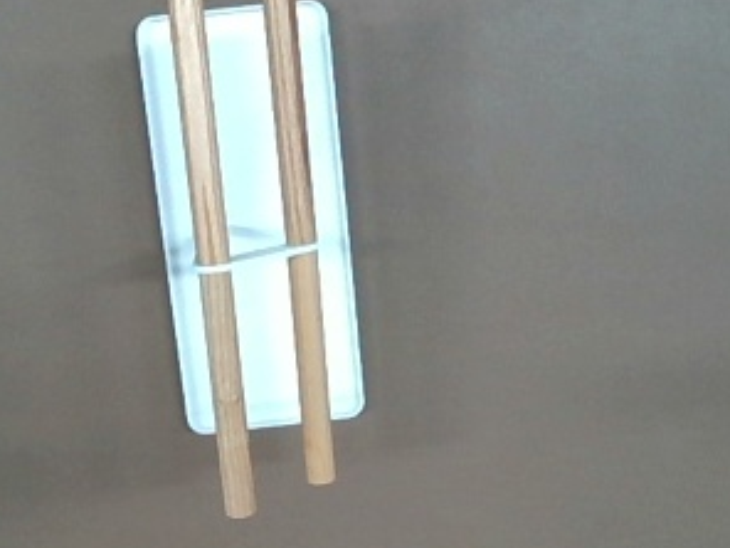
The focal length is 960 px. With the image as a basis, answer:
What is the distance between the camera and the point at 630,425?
0.600m

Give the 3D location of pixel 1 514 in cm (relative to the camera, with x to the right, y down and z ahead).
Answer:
(-22.3, 14.7, 56.1)

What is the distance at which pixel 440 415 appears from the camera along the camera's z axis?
58.4 cm

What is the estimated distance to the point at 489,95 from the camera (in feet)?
1.827

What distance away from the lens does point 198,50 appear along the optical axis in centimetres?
40.2

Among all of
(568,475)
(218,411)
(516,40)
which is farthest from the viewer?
(568,475)

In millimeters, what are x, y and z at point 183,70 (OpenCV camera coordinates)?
(-78, -86, 405)

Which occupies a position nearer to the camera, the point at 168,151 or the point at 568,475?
the point at 168,151

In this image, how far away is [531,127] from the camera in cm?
56.3

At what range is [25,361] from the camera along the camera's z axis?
21.58 inches

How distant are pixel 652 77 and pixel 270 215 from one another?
23.4 cm

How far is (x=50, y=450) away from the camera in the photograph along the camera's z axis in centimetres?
55.8

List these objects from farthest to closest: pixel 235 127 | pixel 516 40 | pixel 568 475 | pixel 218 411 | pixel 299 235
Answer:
pixel 568 475, pixel 516 40, pixel 235 127, pixel 299 235, pixel 218 411

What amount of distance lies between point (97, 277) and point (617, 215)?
1.005 feet

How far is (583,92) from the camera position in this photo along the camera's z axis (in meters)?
0.563

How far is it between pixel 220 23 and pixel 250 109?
0.166 feet

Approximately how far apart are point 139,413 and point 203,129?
0.220m

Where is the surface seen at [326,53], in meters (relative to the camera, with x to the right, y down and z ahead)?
(-0.022, -0.121, 0.533)

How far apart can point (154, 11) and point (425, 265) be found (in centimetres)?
21.1

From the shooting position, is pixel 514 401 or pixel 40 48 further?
pixel 514 401

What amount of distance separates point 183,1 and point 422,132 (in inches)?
7.71

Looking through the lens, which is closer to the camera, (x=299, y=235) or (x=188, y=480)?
(x=299, y=235)

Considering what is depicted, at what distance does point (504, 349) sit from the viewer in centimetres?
58.2
